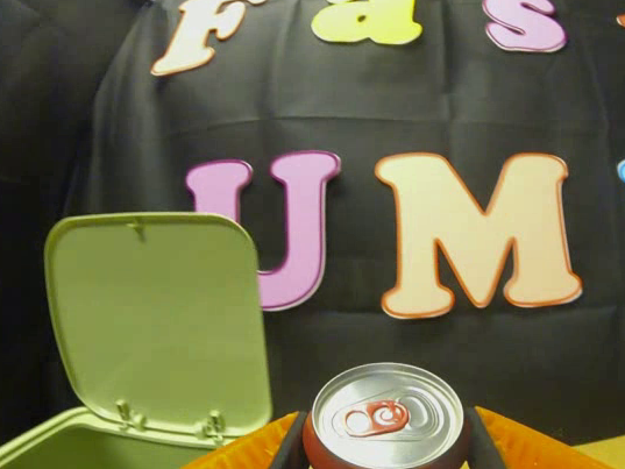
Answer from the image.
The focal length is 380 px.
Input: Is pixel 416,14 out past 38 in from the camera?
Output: no
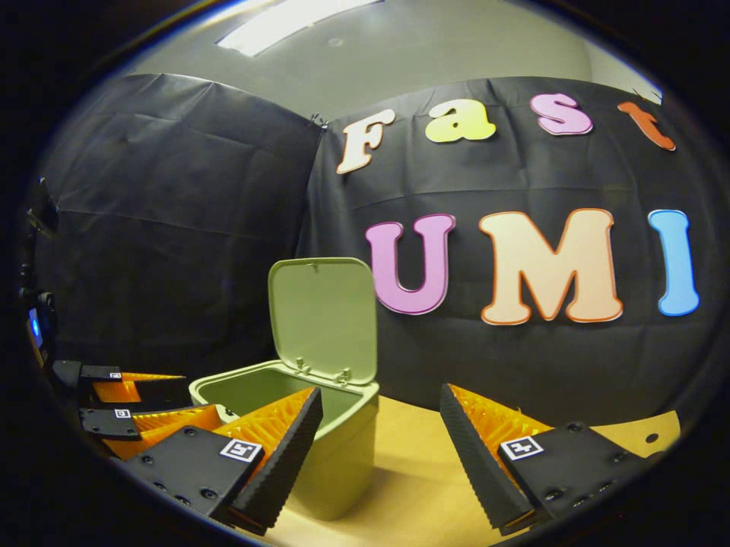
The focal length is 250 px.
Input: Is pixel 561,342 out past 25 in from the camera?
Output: no
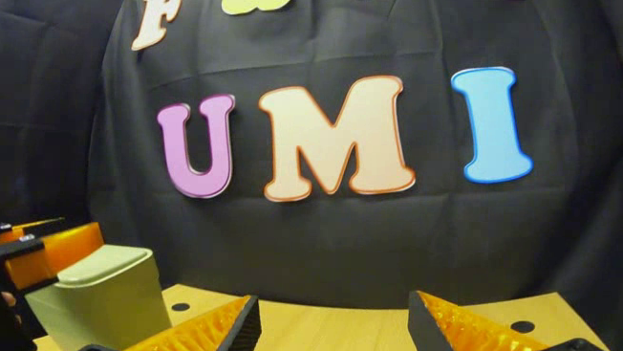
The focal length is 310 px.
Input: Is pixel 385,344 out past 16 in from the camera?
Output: yes
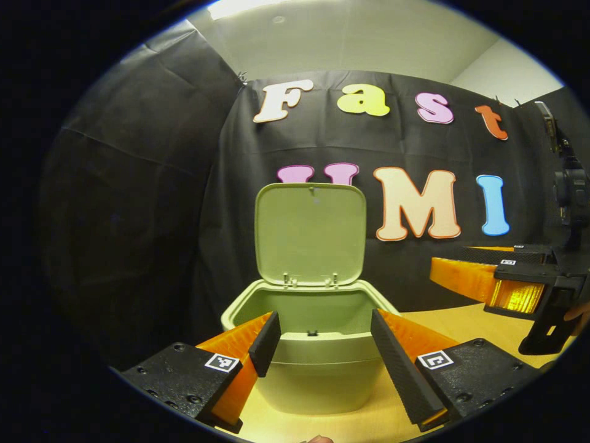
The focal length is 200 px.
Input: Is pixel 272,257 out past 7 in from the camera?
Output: yes
